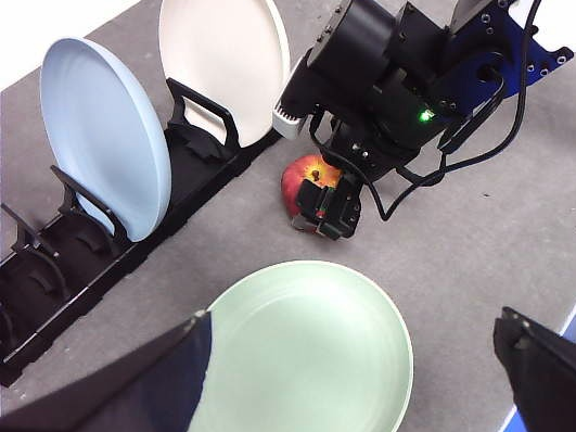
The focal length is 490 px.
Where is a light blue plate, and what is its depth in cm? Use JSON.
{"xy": [106, 141], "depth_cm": 50.3}
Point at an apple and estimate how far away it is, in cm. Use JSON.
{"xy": [309, 166], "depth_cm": 49.6}
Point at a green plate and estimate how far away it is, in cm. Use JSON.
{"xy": [307, 389], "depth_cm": 42.9}
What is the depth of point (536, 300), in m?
0.461
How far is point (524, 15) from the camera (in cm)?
29.3
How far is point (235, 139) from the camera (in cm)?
55.7
